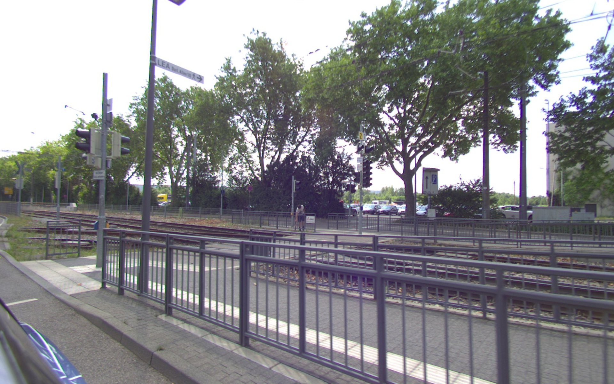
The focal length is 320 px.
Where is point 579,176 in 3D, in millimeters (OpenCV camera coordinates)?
(43627, -2204, 50126)

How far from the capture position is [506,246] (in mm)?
11276

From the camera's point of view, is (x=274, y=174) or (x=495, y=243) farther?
(x=274, y=174)

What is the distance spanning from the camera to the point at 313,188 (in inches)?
1269

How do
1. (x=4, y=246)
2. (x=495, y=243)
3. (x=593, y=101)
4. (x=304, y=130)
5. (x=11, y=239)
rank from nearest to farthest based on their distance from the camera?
(x=4, y=246)
(x=11, y=239)
(x=495, y=243)
(x=593, y=101)
(x=304, y=130)

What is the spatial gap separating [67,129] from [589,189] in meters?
89.5

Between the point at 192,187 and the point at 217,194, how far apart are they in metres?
5.35

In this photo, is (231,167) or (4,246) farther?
(231,167)

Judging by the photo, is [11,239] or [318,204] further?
[318,204]

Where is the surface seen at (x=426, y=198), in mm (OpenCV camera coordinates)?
(10112, 599, 25959)

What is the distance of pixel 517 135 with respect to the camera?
2591cm

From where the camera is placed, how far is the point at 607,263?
27.6 ft

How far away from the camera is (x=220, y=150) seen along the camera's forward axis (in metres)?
42.0

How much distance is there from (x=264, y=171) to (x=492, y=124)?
21.3 meters

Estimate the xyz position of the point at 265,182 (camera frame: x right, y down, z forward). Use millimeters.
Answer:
(-4162, -897, 36107)

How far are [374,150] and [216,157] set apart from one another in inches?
1143

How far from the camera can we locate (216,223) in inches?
775

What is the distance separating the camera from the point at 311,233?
43.7ft

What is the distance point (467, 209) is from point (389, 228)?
10.1m

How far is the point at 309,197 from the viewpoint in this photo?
3220 cm

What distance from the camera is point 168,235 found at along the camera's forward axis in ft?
42.2

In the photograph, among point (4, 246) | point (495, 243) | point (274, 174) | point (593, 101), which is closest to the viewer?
point (4, 246)

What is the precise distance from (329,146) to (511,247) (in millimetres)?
17469
